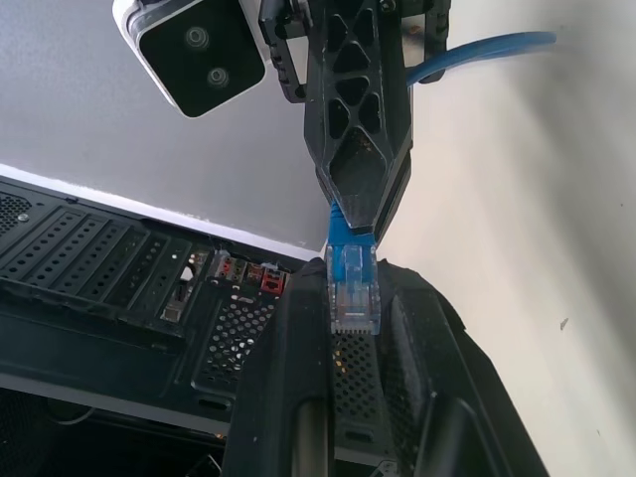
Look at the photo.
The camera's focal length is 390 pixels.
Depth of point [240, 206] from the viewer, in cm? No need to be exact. 77
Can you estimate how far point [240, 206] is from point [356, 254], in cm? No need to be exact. 71
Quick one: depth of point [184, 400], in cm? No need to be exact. 27
